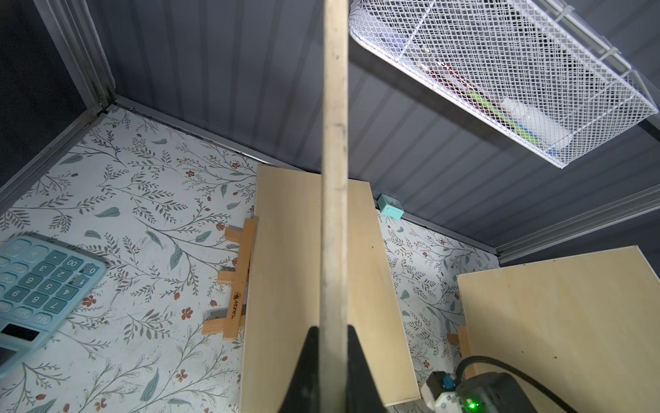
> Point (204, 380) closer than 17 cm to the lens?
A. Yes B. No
B
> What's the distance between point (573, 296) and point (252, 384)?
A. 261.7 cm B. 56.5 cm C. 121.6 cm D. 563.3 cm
B
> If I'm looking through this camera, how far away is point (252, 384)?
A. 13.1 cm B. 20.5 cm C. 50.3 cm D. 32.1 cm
D
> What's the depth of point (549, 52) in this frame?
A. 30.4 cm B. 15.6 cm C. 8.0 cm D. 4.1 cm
A
